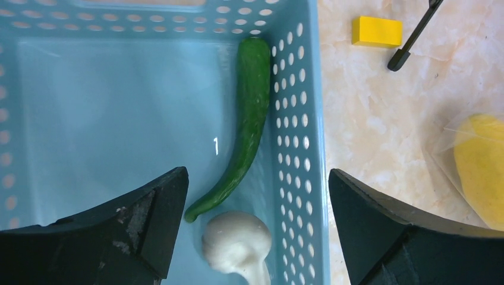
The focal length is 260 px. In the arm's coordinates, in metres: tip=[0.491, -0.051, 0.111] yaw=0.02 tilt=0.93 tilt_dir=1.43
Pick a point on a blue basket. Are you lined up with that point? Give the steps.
Blue basket: pixel (117, 74)
Going straight down, the gripper lands at: (239, 169)
Gap right in the picture ≈ -0.097 m
Gap up in the picture ≈ 0.075 m
Picture right, in the arm's axes = (cos(yaw), sin(yaw)) = (cos(0.02), sin(0.02)) = (1.000, 0.020)
Picture up, in the arm's axes = (-sin(yaw), cos(yaw)) = (-0.020, 1.000)
Move = gap right * picture right + gap up * picture up = -0.097 * (1.000, 0.020) + 0.075 * (-0.020, 1.000) = (-0.099, 0.073) m
Goal = tip + move = (0.491, -0.051) + (-0.099, 0.073) = (0.392, 0.022) m
Distance to move = sqrt((-0.099)^2 + 0.073^2) = 0.123 m
Lined up (within 0.02 m)? 0.123 >= 0.02, so no
